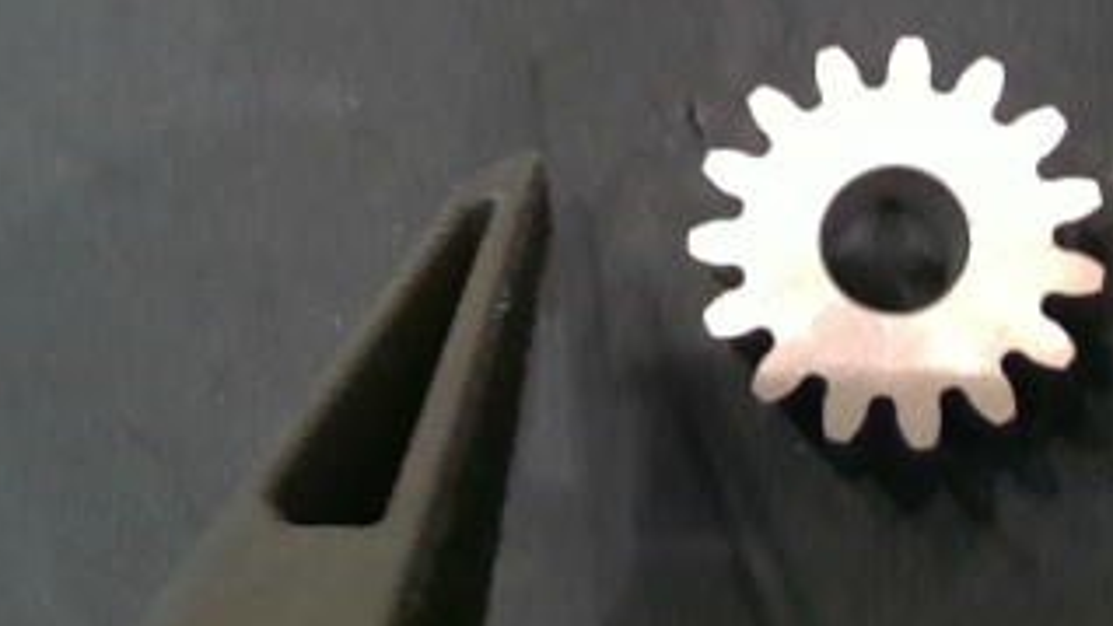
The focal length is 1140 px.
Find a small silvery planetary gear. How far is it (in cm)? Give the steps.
Position in the image: (894, 159)
Endpoints: (691, 244), (1055, 244)
Span in pixels = 1055 − 691 = 364 px
Physical span ≈ 3.6 cm
Depth = focal length × physical span ÷ span in pixels = 1140 × 3.6 ÷ 364 = 11.3 cm
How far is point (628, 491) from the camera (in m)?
0.140
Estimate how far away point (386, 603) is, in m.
0.071
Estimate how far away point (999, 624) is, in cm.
13.6
